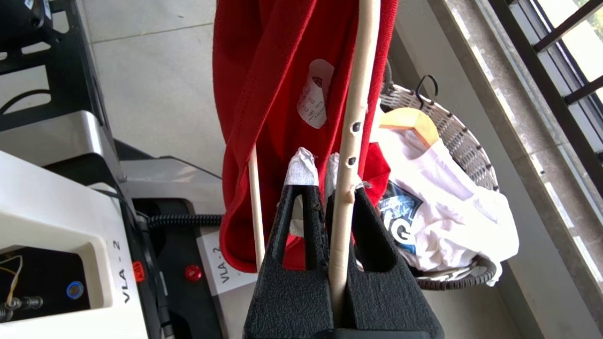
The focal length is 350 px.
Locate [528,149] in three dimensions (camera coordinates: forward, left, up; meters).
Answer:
(0.737, -0.475, 0.042)

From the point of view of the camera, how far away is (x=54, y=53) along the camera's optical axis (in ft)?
1.310

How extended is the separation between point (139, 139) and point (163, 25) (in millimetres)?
366

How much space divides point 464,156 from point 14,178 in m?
0.668

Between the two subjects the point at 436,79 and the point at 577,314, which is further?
the point at 436,79

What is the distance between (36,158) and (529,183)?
2.791 feet

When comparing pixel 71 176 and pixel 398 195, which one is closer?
pixel 71 176

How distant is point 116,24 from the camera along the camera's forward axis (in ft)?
3.251

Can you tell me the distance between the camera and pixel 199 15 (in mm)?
1048

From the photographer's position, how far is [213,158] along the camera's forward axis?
907 millimetres

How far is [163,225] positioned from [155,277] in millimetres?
202

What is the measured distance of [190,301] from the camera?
559 millimetres

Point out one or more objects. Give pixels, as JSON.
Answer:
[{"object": "thin cream hanger", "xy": [357, 106]}]

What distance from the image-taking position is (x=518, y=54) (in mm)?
793

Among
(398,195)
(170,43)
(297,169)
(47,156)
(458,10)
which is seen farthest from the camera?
(170,43)

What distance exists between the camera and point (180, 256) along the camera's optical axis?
0.579 meters

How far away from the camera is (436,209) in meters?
0.580

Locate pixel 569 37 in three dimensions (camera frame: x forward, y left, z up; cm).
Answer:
(72.8, -54.9, 27.1)
